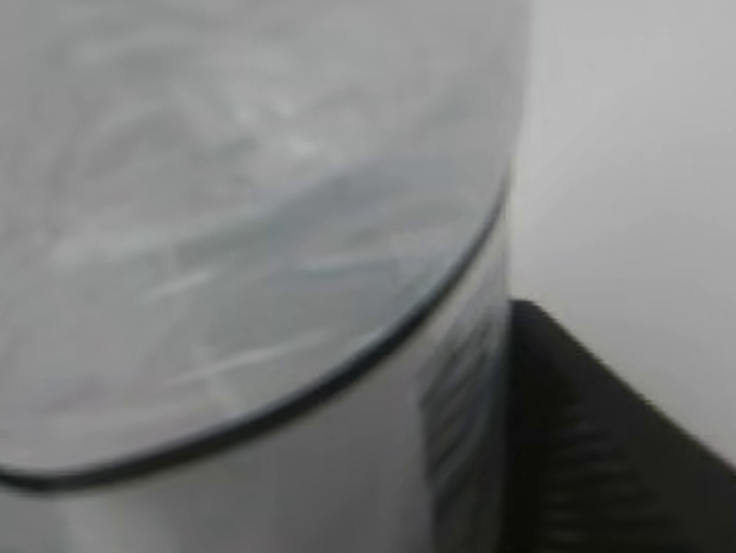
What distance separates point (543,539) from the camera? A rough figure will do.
10 centimeters.
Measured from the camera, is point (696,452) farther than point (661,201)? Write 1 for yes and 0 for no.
0
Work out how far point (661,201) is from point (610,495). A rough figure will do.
18 centimeters.
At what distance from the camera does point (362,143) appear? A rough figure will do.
28 centimeters.
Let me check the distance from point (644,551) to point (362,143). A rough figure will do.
21 centimeters.
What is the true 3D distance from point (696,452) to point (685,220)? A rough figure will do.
16 centimeters.
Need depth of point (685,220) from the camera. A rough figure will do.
25 centimeters.
